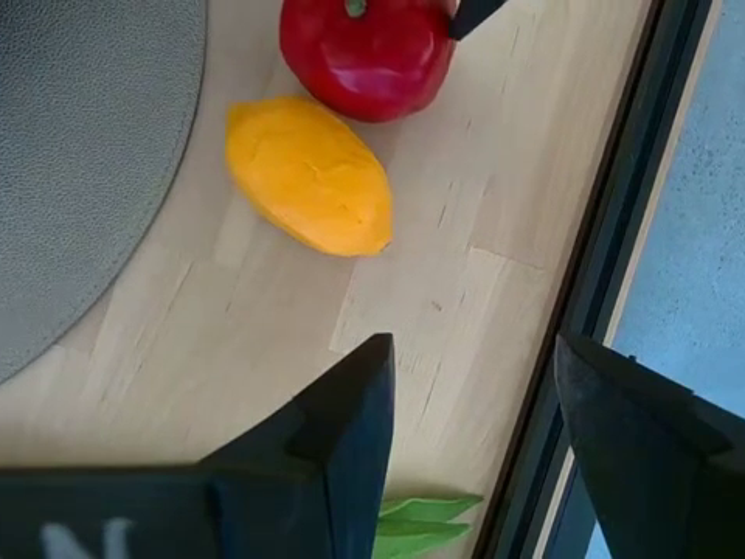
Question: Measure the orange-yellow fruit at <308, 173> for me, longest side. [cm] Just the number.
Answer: 8

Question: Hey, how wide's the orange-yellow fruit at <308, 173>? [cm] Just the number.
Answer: 5

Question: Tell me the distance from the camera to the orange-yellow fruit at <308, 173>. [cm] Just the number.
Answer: 19

